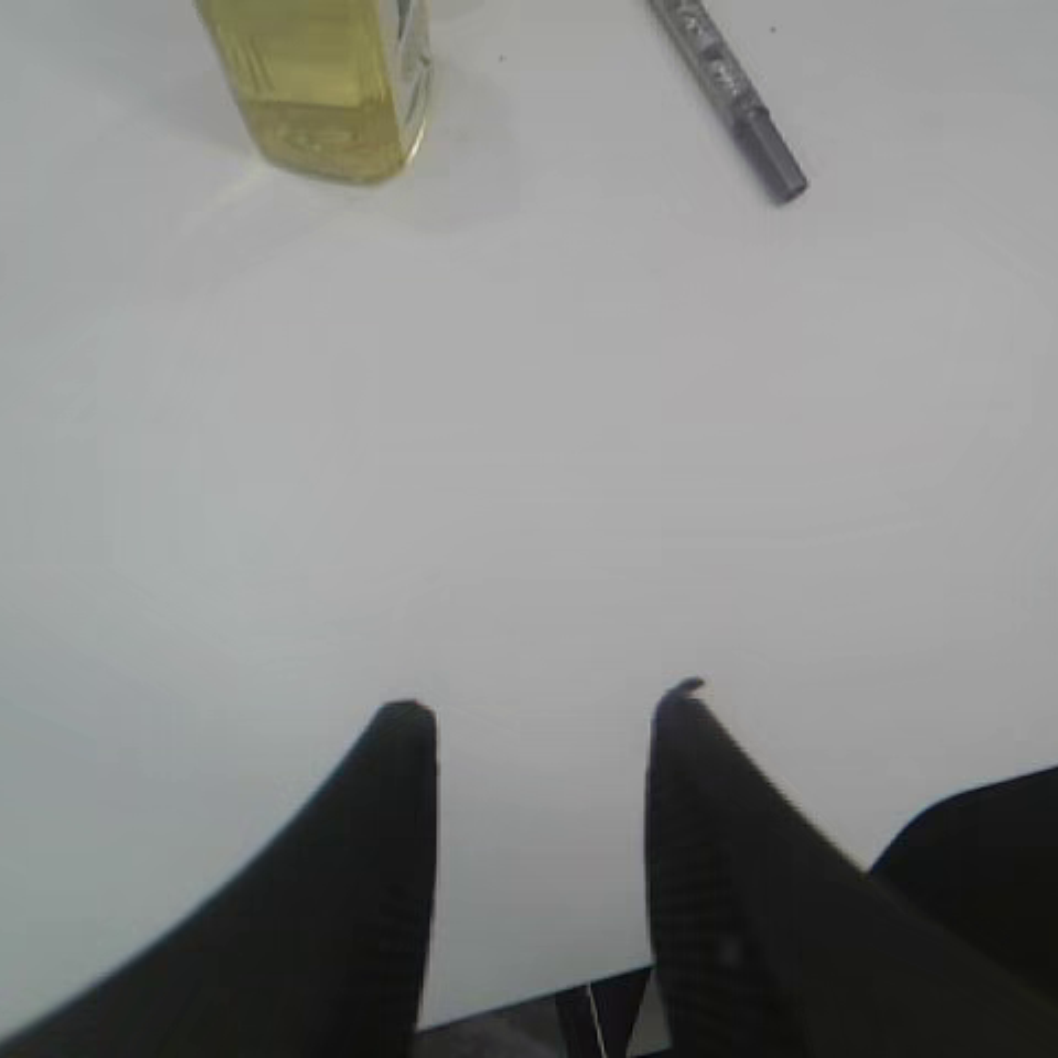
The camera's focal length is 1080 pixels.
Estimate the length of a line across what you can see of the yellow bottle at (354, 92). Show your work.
True size ≈ 6.8 cm
Opposite edges: (232, 92), (430, 92)
Apparent size = 430 − 232 = 198 px
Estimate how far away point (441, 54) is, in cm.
39.8
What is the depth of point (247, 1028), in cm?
6.3
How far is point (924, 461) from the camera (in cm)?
36.9
